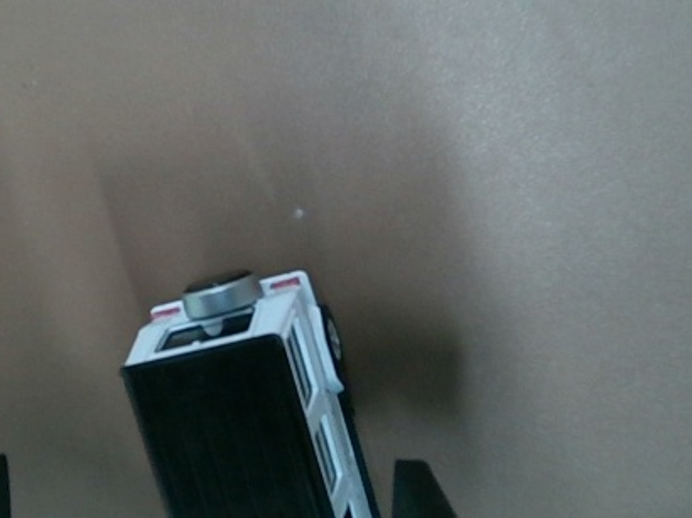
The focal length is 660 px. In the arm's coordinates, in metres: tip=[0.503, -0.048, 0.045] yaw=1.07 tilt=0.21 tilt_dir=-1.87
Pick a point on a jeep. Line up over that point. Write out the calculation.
Jeep: at (254, 483)
Spot straight below the gripper: (207, 476)
Error right in the picture ≈ 0.015 m
Error up in the picture ≈ 0.007 m
Picture right, in the arm's axes = (cos(yaw), sin(yaw)) = (cos(1.07), sin(1.07)) = (0.480, 0.877)
Picture up, in the arm's axes = (-sin(yaw), cos(yaw)) = (-0.877, 0.480)
Move = error right * picture right + error up * picture up = 0.015 * (0.480, 0.877) + 0.007 * (-0.877, 0.480) = (0.001, 0.017) m
New position = tip + move = (0.503, -0.048) + (0.001, 0.017) = (0.504, -0.031) m
Distance to move = sqrt(0.001^2 + 0.017^2) = 0.017 m
Lined up already (within 0.02 m)? 0.017 < 0.02, so yes
